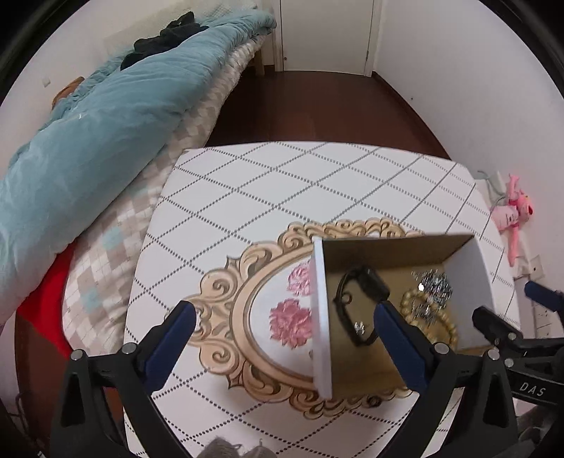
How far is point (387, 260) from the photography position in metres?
0.197

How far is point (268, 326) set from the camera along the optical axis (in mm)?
199

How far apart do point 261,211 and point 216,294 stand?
111 millimetres

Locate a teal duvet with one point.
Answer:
(106, 123)

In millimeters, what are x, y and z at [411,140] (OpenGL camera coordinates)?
(777, 606, -1053)

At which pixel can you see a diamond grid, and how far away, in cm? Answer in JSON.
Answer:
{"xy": [300, 183], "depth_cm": 28.2}

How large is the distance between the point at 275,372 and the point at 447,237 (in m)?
0.209

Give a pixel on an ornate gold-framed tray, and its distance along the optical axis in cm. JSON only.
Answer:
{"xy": [226, 282], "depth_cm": 22.1}

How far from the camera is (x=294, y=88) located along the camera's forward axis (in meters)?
1.347

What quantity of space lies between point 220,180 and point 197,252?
113 millimetres

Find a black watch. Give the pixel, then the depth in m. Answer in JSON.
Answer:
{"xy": [356, 299], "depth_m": 0.206}

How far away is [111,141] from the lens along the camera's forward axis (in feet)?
0.654

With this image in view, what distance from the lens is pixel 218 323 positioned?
0.655 feet

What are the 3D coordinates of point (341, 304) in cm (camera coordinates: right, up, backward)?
(5.5, -6.1, -19.3)

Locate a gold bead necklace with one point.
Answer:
(448, 328)

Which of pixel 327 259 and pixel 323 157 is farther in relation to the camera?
pixel 323 157

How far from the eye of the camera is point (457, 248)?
0.183 meters

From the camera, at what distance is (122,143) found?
0.708ft

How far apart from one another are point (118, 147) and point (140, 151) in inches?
1.70

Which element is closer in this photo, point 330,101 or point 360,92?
point 330,101

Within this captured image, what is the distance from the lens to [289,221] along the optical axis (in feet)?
0.835

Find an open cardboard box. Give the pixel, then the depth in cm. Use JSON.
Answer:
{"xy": [398, 252], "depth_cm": 18.4}
